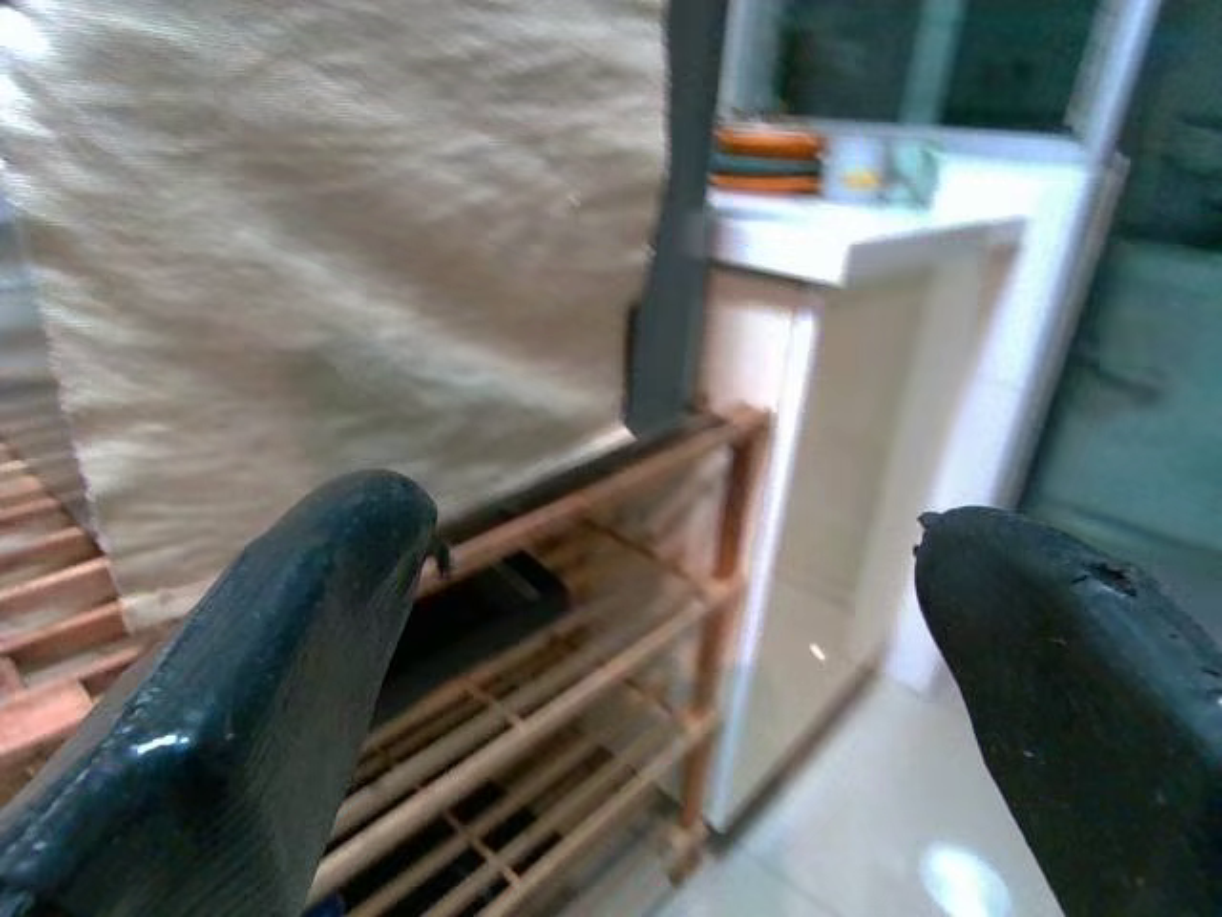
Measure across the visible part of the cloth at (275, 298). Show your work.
True size ≈ 32.0 cm
Opposite edges: (41, 298), (631, 298)
Apparent size = 631 − 41 = 590 px
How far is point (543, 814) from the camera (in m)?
0.767
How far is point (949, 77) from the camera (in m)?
1.109
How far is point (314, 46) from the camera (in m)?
0.311
